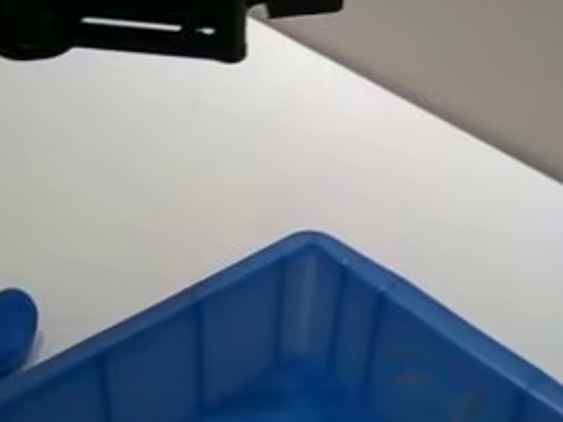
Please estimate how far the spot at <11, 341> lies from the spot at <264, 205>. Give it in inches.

Approximately 7.2 inches.

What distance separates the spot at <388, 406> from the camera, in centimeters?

It's about 36.6 centimeters away.

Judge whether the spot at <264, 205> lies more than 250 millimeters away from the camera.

Yes.

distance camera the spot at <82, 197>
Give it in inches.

Approximately 20.0 inches.

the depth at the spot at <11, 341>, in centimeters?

Roughly 38.5 centimeters.

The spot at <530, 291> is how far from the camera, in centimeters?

46.2 centimeters or so.

